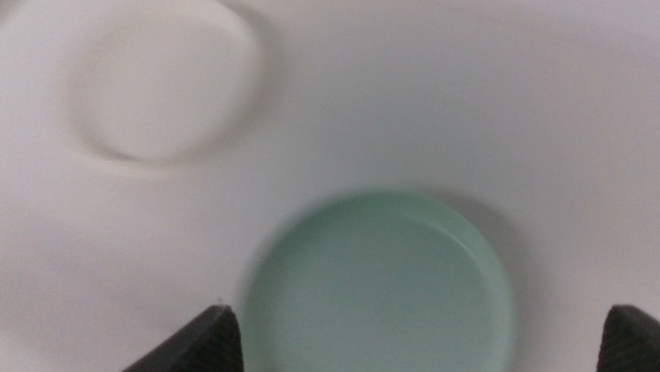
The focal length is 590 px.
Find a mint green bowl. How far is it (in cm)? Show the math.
Pixel: (378, 315)
Edges: (243, 311), (514, 311)
Size in pixels = 514 - 243 = 271 px
True size ≈ 17.9 cm
Depth = focal length · true size / size in pixels = 590 · 17.9 / 271 = 39.0 cm
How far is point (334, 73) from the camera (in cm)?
50.0
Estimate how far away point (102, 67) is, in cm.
53.8
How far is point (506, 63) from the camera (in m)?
0.477
